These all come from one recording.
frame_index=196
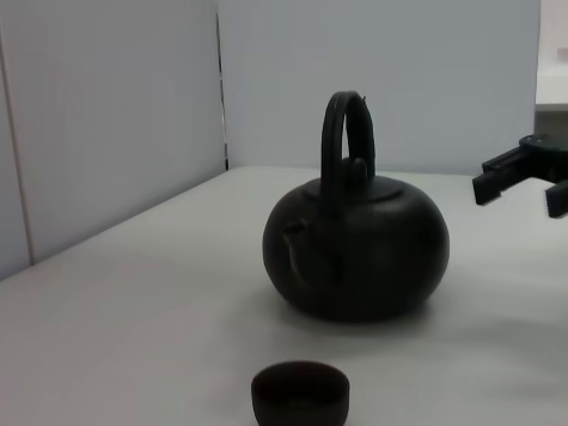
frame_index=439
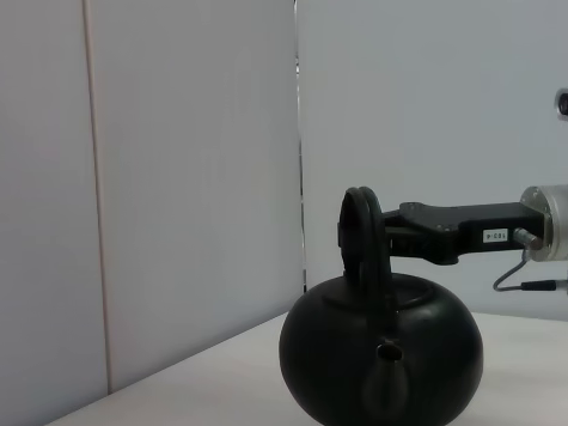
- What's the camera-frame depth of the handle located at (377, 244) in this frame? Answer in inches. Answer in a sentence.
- It's 17.3 inches away.
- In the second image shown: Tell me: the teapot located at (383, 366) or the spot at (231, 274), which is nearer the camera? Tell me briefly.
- the teapot located at (383, 366)
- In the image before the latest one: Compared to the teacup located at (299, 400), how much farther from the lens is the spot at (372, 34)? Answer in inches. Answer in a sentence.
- My estimate is 20.8 inches.
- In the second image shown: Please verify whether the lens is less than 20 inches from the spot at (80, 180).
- no
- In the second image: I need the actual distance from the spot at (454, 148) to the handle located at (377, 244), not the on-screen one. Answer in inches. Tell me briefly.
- Estimated: 20.7 inches.
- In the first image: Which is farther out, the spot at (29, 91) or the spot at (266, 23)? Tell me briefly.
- Probably the spot at (266, 23).
